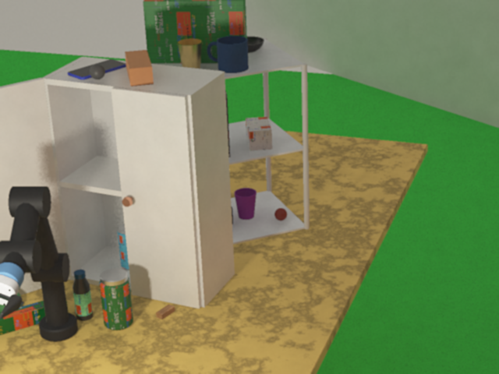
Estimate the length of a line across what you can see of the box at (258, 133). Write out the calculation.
Physical size ≈ 7.4 cm
Edges: (247, 134), (271, 132)
Size in pixels = sqrt((271 - 247)^2 + (134 - 132)^2) = 24 px
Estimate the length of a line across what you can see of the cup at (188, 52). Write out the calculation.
Physical size ≈ 5.9 cm
Edges: (179, 52), (200, 53)
Size in pixels = sqrt((200 - 179)^2 + (53 - 52)^2) = 21 px
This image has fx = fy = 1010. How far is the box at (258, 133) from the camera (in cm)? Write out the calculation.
Depth = focal length * physical size / size in pixels = 1010 * 7.4 / 24 = 311.4 cm
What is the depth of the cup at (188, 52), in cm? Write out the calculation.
Depth = focal length * physical size / size in pixels = 1010 * 5.9 / 21 = 283.8 cm
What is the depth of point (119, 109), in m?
2.543
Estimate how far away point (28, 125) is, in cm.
264.0
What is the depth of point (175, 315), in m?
2.673
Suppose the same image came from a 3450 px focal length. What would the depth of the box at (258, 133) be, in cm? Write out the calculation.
Depth = focal length * physical size / size in pixels = 3450 * 7.4 / 24 = 1063.8 cm
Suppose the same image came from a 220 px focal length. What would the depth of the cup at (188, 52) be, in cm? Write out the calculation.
Depth = focal length * physical size / size in pixels = 220 * 5.9 / 21 = 61.8 cm
